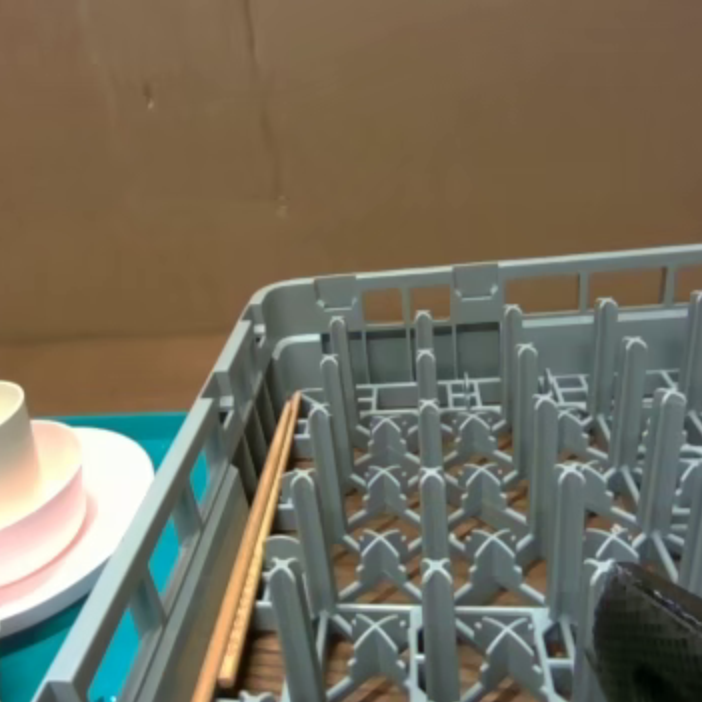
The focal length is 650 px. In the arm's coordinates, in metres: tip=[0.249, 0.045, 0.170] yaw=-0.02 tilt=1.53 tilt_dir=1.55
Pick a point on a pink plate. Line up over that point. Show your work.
Pink plate: at (53, 589)
Going straight down, the gripper lands: below the picture
Gap right in the picture ≈ -0.147 m
Gap up in the picture ≈ 0.176 m
Picture right, in the arm's axes = (cos(yaw), sin(yaw)) = (cos(-0.02), sin(-0.02)) = (1.000, -0.020)
Picture up, in the arm's axes = (-sin(yaw), cos(yaw)) = (0.020, 1.000)
Move = gap right × picture right + gap up × picture up = -0.147 × (1.000, -0.020) + 0.176 × (0.020, 1.000) = (-0.143, 0.179) m
New position = tip + move = (0.249, 0.045) + (-0.143, 0.179) = (0.106, 0.224) m
Distance to move = √((-0.143)² + 0.179²) = 0.229 m
Already lined up (within 0.02 m)? 0.229 ≥ 0.02, so no
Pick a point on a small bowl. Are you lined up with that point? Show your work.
Small bowl: at (7, 551)
Going straight down, the gripper lands: below the picture
Gap right in the picture ≈ -0.169 m
Gap up in the picture ≈ 0.187 m
Picture right, in the arm's axes = (cos(yaw), sin(yaw)) = (cos(-0.02), sin(-0.02)) = (1.000, -0.020)
Picture up, in the arm's axes = (-sin(yaw), cos(yaw)) = (0.020, 1.000)
Move = gap right × picture right + gap up × picture up = -0.169 × (1.000, -0.020) + 0.187 × (0.020, 1.000) = (-0.165, 0.190) m
New position = tip + move = (0.249, 0.045) + (-0.165, 0.190) = (0.084, 0.235) m
Distance to move = √((-0.165)² + 0.190²) = 0.252 m
Lined up (within 0.02 m)? 0.252 ≥ 0.02, so no
